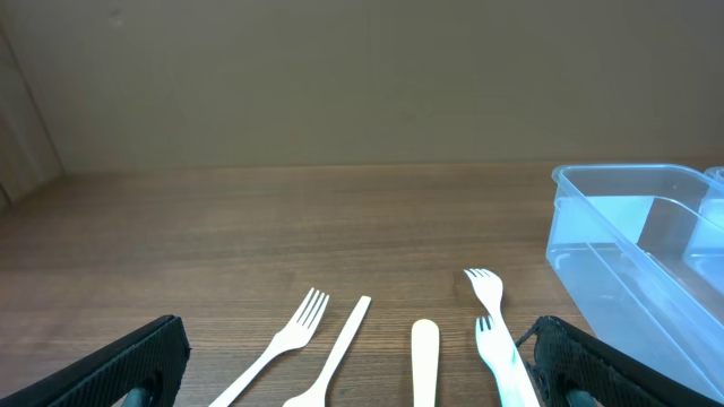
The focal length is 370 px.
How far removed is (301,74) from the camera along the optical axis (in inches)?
21.33

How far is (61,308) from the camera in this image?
0.35 m

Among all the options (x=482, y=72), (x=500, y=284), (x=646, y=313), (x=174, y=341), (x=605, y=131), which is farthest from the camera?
(x=605, y=131)

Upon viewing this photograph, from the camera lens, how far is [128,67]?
21.08 inches

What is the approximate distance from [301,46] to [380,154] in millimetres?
203

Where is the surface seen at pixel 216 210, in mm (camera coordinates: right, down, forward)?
(-200, 8, 501)

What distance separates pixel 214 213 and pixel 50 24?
13.84 inches

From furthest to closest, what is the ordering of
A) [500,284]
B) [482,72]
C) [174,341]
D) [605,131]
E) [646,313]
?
[605,131] → [482,72] → [500,284] → [646,313] → [174,341]

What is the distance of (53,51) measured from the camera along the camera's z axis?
1.717 ft

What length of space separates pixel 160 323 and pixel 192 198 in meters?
0.49

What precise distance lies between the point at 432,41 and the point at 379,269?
338mm

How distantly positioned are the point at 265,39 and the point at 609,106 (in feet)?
1.74

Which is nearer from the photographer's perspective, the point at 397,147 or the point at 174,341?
the point at 174,341

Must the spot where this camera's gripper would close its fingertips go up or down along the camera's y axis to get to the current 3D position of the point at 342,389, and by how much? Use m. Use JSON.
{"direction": "down", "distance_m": 0.102}

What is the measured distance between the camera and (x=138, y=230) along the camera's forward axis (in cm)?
46.3

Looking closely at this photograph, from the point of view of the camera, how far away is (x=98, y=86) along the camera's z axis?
1.799 ft

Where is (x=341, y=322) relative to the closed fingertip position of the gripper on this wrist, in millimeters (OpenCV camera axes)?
(-18, 70, 227)

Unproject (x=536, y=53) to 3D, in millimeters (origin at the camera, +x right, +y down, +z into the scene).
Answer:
(250, -218, 525)

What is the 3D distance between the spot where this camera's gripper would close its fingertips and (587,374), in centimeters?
5.1

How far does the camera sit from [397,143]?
0.60 m

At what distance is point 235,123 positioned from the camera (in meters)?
0.58

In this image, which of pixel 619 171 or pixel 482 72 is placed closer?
pixel 619 171

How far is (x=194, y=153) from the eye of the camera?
1.982ft

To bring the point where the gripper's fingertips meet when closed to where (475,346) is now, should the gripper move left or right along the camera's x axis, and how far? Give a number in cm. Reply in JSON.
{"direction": "right", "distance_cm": 9.3}

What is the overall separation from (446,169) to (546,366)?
52.8 cm

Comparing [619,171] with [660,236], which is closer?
[619,171]

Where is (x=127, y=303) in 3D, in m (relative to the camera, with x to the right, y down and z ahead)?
(-0.226, 0.095, 0.349)
